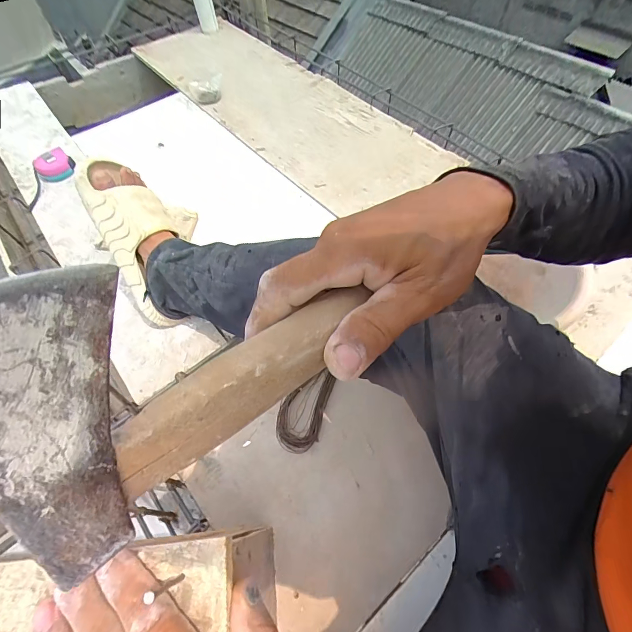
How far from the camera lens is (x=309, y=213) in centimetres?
84.5

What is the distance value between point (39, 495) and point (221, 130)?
1130mm

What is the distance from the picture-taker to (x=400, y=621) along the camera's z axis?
435 mm

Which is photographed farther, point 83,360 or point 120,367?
point 120,367

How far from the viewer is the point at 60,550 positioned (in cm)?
11.3

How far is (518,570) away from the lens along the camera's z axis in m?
0.330

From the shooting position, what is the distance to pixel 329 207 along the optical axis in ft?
2.742

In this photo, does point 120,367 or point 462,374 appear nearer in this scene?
point 462,374

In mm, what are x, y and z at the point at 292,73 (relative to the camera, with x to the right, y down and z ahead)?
(-78, -793, 1204)

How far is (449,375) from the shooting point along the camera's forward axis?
0.338 metres

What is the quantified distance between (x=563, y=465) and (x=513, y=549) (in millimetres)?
89

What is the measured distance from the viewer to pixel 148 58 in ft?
4.257

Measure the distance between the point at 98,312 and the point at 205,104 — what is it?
1204mm

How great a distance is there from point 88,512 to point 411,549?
483 mm

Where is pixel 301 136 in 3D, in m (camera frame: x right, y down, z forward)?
(-0.038, -0.474, 0.975)

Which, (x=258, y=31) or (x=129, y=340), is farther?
(x=258, y=31)

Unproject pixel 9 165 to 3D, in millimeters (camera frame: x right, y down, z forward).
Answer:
(-800, -392, 962)

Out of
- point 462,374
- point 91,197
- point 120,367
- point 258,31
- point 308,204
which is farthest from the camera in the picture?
point 258,31

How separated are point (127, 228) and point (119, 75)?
1.169m

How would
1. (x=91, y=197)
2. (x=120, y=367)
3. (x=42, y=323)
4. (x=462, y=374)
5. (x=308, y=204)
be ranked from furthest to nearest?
(x=308, y=204) > (x=120, y=367) > (x=91, y=197) > (x=462, y=374) > (x=42, y=323)

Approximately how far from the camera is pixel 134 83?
1.403 metres

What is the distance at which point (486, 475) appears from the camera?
343 millimetres

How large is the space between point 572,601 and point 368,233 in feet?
1.229
